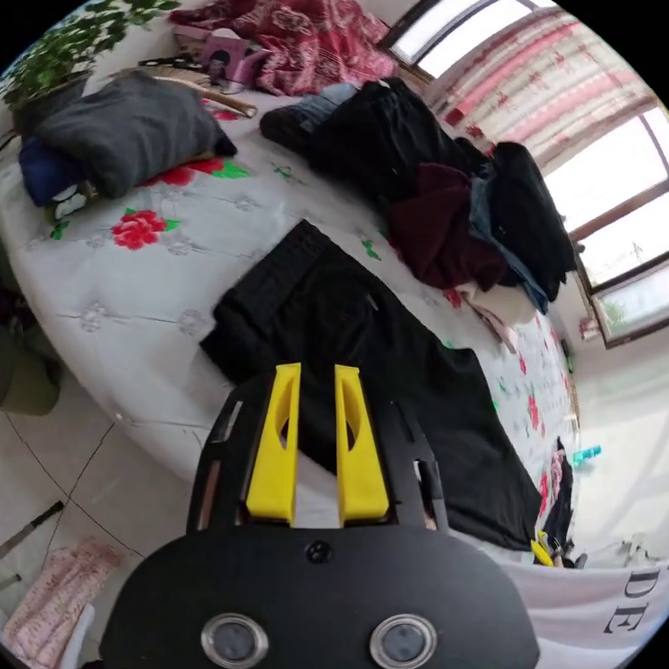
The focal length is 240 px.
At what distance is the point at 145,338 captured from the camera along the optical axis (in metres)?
0.185

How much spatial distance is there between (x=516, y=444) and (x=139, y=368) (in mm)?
781

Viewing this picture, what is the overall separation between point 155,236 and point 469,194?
1.986ft

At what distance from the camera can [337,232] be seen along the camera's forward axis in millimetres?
387

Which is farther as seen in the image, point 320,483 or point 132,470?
point 320,483

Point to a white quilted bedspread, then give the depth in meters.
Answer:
(144,267), 0.209 meters

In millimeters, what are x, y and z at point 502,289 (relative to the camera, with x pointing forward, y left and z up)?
(496, -405, 119)

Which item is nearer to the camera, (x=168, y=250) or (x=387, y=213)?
(x=168, y=250)

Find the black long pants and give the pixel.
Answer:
[390, 361]

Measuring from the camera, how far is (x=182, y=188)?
271 millimetres

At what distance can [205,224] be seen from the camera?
0.884 feet

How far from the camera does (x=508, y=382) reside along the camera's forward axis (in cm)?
55.0

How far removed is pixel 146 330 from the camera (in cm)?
18.8

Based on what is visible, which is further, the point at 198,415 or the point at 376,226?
the point at 376,226

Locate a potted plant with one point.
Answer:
[76,38]

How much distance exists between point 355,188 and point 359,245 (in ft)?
0.620

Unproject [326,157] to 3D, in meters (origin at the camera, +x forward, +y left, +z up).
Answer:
(0.386, 0.012, 0.335)

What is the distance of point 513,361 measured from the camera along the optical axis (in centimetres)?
61.3

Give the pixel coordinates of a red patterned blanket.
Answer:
(296, 24)

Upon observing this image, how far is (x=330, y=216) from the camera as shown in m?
0.396

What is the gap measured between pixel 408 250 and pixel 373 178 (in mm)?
157

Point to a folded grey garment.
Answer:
[123,129]
